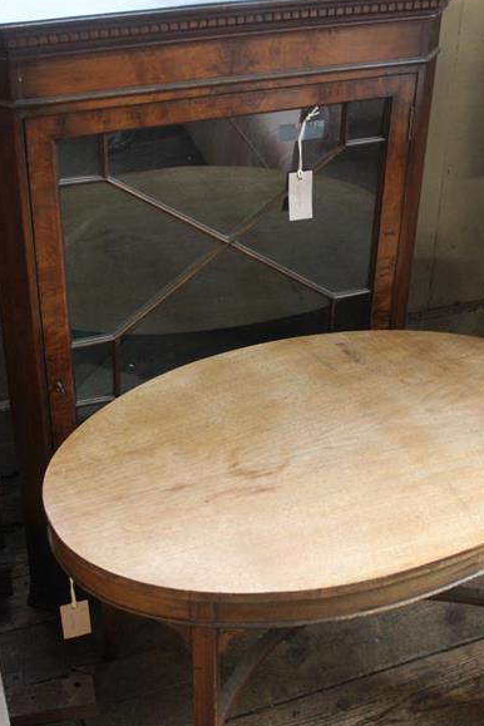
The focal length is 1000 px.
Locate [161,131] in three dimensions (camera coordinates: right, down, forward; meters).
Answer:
(-0.10, -0.30, 1.29)

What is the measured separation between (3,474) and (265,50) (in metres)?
0.99

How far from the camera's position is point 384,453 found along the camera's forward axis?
1202mm

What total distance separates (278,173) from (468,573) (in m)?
0.62

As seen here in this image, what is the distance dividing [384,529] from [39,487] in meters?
0.59

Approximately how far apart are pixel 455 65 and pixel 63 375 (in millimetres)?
1012

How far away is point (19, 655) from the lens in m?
1.57

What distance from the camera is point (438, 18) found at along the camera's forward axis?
138cm

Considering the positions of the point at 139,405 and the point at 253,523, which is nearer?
the point at 253,523

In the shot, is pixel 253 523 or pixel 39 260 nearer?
pixel 253 523

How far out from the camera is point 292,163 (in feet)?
4.61

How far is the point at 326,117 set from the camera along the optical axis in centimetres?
139

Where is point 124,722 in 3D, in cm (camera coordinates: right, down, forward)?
(-17, 52, 145)

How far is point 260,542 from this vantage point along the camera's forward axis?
1.07 meters

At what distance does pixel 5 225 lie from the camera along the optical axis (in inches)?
50.1

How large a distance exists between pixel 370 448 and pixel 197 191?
0.43 metres

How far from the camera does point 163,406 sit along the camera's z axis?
129 centimetres

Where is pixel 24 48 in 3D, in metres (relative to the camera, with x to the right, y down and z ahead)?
(-0.25, -0.36, 1.15)

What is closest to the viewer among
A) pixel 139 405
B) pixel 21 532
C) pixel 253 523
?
pixel 253 523

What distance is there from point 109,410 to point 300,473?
0.27 m

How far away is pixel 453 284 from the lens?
2.13 metres

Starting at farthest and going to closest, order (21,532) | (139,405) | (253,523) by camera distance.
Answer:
(21,532) → (139,405) → (253,523)
